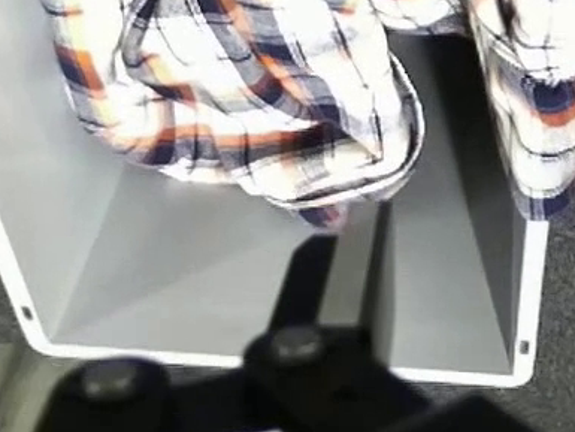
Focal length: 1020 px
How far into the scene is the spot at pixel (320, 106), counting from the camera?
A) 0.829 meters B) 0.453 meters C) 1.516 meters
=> A
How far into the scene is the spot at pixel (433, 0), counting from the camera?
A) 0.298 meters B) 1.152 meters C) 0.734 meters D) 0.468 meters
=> C
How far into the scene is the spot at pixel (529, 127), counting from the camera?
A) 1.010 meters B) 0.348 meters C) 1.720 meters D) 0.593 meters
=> D
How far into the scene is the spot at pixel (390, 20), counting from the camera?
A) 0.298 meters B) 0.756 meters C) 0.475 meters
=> B
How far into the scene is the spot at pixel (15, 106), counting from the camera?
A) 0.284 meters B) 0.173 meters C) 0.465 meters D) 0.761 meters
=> D
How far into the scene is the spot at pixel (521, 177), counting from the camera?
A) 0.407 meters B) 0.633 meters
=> B
